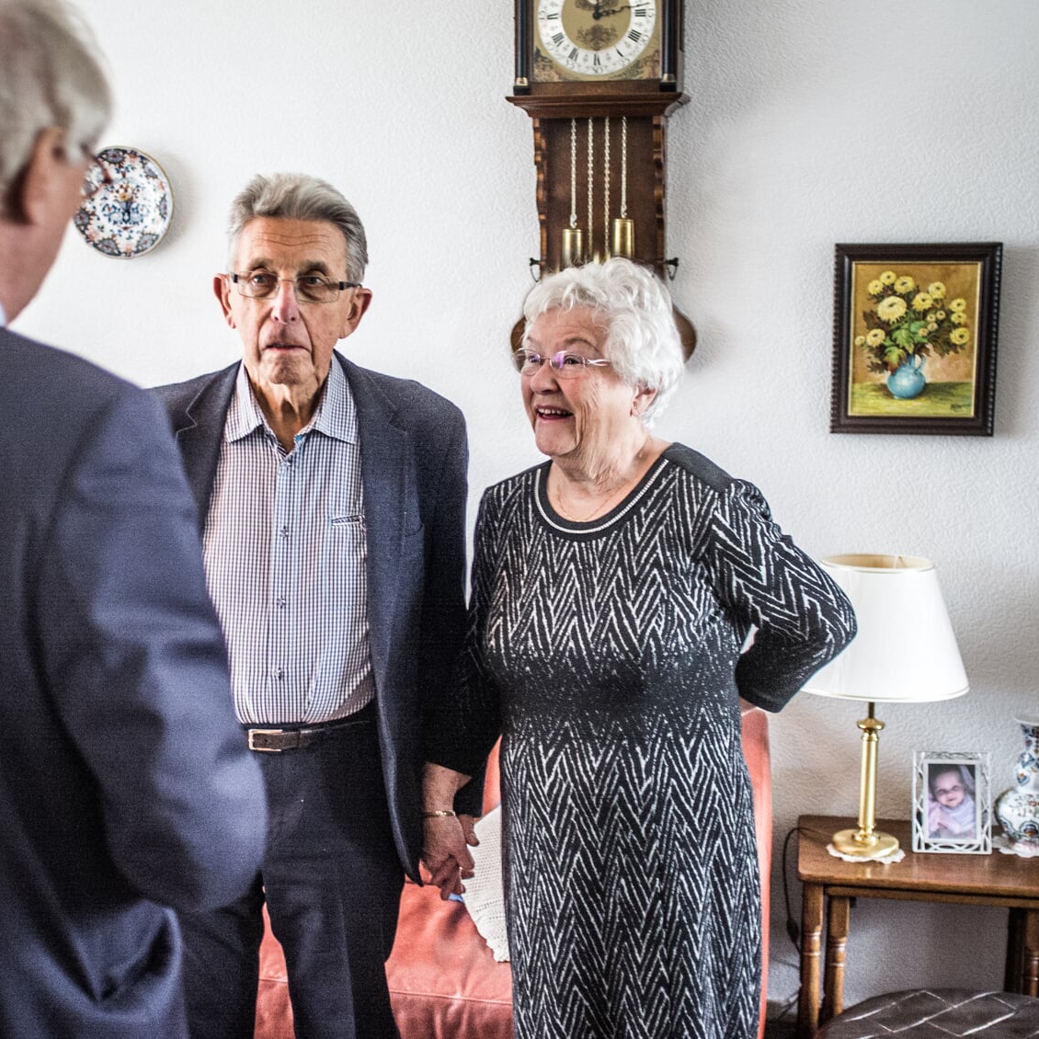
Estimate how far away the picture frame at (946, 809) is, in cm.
247.9
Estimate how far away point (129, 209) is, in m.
2.836
